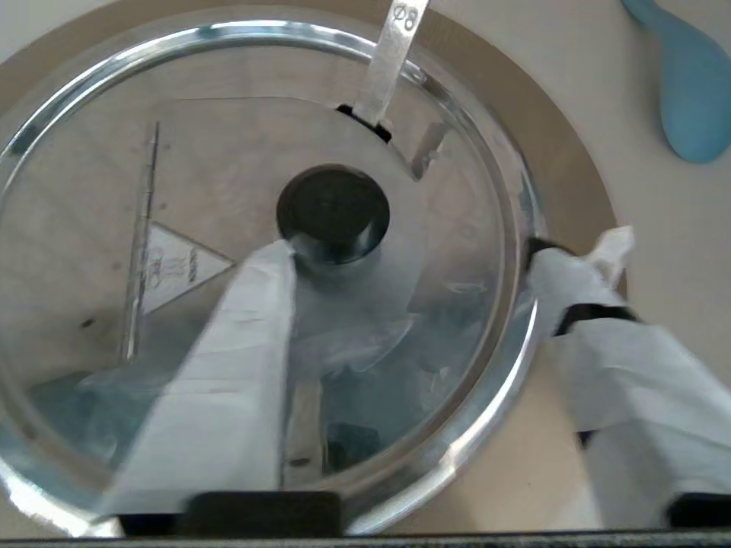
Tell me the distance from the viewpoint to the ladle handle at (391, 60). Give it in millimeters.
approx. 215 millimeters
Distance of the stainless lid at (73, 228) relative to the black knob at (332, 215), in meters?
approx. 0.112 meters
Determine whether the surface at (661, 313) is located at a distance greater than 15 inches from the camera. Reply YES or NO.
NO
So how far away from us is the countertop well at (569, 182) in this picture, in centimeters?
approx. 23.1 centimeters
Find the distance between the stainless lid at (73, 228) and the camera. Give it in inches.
approx. 8.2 inches
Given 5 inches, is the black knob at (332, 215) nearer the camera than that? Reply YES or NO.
NO
